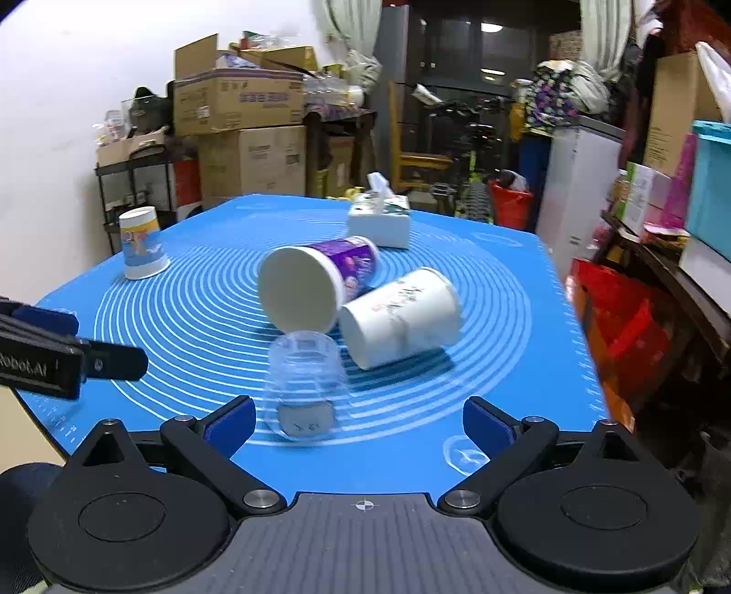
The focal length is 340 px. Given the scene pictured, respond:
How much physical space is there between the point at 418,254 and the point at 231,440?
409 mm

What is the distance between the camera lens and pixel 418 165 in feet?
6.582

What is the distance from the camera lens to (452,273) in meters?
0.426

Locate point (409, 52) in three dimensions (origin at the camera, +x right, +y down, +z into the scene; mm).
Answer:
(346, -2065, 2010)

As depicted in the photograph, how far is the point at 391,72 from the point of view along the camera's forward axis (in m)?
2.006

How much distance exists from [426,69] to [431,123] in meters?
0.560

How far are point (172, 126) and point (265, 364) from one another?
4.122ft

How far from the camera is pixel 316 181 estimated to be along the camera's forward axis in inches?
58.63

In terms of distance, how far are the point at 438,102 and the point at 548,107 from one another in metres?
0.838

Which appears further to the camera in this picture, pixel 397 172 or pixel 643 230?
pixel 397 172

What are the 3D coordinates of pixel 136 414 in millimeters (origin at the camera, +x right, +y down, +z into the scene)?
(-166, 67, 204)

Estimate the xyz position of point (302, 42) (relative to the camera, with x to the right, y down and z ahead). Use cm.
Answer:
(-37.5, -168.6, 153.0)

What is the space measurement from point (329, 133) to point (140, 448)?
1736mm

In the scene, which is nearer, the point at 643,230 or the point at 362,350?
the point at 362,350

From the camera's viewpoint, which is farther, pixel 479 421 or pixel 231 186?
pixel 231 186

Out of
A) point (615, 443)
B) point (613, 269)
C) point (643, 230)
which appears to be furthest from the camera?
point (613, 269)

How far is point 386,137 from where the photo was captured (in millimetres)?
2126

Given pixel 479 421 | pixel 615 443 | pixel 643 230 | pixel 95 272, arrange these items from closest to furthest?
1. pixel 615 443
2. pixel 479 421
3. pixel 95 272
4. pixel 643 230

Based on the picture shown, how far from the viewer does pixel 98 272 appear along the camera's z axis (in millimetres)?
400

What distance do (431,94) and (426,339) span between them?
59.75 inches

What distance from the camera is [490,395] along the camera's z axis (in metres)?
0.246

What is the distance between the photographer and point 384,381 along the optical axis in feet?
0.838

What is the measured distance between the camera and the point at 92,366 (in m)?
0.118
